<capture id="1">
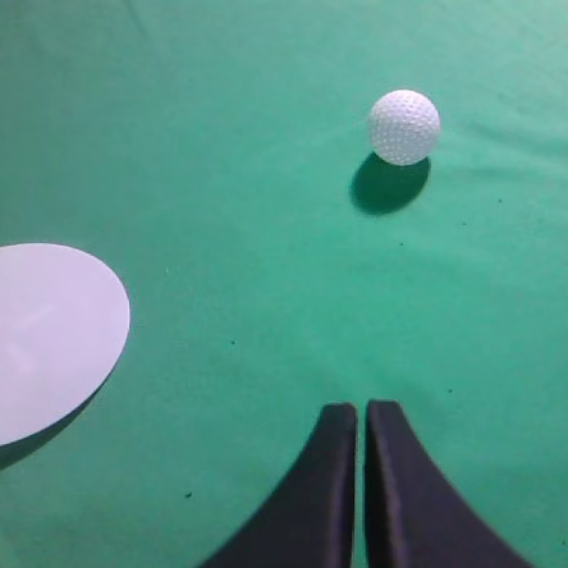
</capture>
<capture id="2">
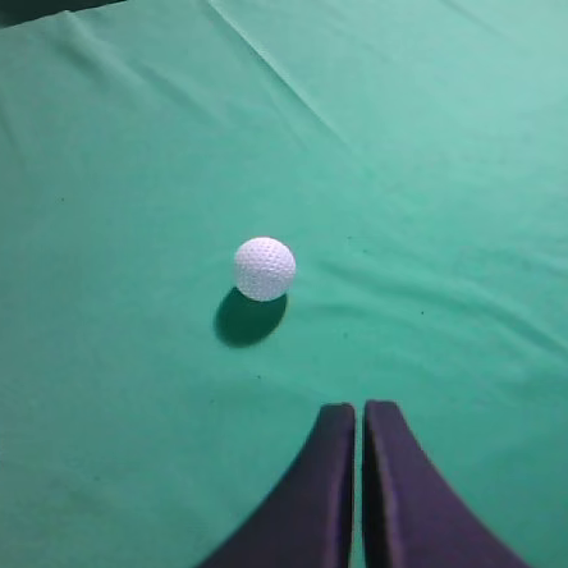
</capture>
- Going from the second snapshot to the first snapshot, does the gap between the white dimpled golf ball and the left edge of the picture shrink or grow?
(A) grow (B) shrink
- (A)
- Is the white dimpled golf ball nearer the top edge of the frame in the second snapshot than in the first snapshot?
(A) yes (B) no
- (B)
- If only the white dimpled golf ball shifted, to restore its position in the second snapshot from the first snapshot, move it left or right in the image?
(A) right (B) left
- (B)
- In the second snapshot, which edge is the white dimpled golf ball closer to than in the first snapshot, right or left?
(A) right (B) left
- (B)
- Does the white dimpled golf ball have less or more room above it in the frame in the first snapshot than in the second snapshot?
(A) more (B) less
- (B)
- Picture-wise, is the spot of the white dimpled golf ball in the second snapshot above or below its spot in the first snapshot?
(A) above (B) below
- (B)
